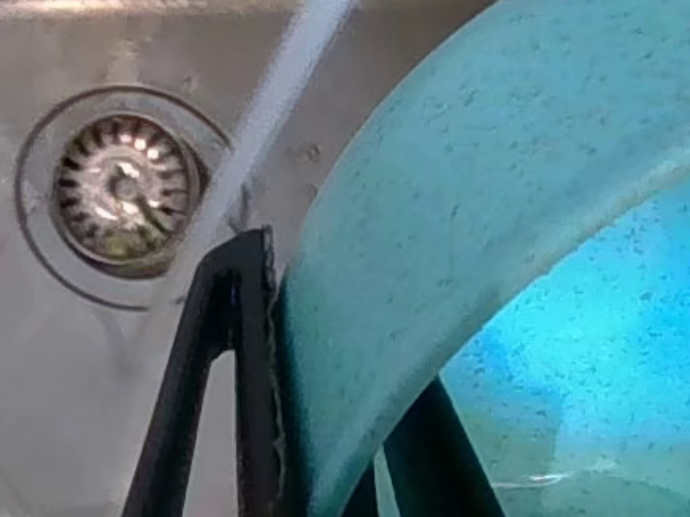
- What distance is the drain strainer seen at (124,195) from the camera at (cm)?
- ~46.9 centimetres
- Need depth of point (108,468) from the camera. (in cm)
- ~43.7 centimetres
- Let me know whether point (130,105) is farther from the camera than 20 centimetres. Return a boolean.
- true
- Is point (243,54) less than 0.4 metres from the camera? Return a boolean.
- false
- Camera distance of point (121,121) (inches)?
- ~18.7 inches
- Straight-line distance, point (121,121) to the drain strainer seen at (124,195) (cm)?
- ~3.6 centimetres
